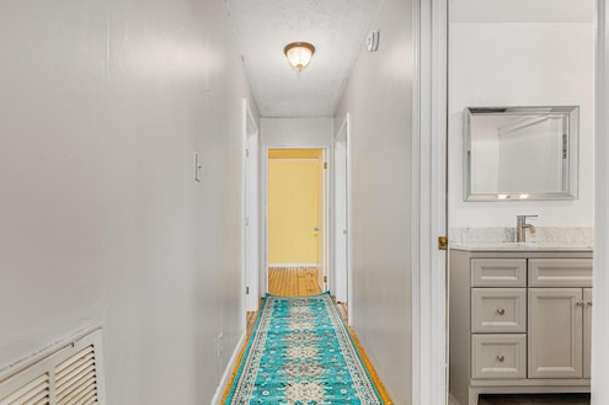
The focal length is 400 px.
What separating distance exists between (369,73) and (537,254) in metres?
1.59

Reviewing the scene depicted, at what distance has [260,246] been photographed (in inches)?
189

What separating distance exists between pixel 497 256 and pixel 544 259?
0.24m

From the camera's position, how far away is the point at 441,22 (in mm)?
1748

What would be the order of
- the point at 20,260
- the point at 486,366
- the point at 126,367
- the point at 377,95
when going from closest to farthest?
the point at 20,260 → the point at 126,367 → the point at 486,366 → the point at 377,95

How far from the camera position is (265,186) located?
4931 mm

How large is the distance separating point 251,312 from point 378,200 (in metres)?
2.39

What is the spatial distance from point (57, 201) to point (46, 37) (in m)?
0.27

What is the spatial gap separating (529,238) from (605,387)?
2137 mm

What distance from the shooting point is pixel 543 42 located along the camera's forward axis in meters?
2.72

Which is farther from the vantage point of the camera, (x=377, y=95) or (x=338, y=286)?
(x=338, y=286)

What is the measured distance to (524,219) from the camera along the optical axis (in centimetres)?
262

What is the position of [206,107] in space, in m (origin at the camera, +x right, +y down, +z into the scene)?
(-0.47, -0.45, 1.94)

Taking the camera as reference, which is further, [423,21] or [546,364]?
[546,364]

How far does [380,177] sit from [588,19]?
1.69 meters

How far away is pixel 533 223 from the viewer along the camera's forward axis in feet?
8.73

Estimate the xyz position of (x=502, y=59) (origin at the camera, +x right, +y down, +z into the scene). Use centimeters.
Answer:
(130, -94, 272)

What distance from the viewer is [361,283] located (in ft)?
10.7

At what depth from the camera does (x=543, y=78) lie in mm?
2702

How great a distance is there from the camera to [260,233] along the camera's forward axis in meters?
4.80

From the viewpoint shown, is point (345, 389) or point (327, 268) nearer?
point (345, 389)

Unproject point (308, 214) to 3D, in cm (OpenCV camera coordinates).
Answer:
(7, 27, 845)

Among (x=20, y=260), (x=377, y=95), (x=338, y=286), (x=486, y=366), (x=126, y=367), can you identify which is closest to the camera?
(x=20, y=260)
